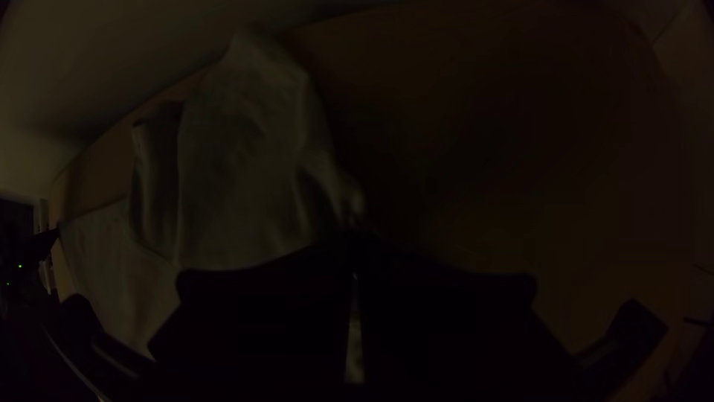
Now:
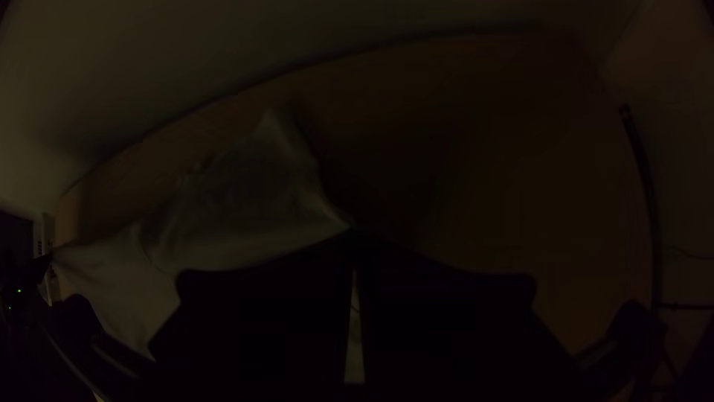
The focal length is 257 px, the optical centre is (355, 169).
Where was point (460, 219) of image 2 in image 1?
[551, 244]
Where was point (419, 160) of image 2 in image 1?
[506, 158]
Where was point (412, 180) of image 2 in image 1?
[496, 188]
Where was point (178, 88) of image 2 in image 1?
[164, 51]
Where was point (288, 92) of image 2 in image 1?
[308, 49]
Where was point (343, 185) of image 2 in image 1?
[396, 192]
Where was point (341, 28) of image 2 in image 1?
out of view
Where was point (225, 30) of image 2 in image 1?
out of view
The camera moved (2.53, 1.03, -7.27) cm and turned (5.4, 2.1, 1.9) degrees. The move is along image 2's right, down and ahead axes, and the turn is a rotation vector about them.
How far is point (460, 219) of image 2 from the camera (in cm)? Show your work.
In image 1: (551, 244)
Lens distortion: too large to triangulate
Depth by eye ≈ 17.7 cm
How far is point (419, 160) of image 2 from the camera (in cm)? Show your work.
In image 1: (506, 158)
Lens distortion: too large to triangulate
Depth by eye ≈ 19.4 cm
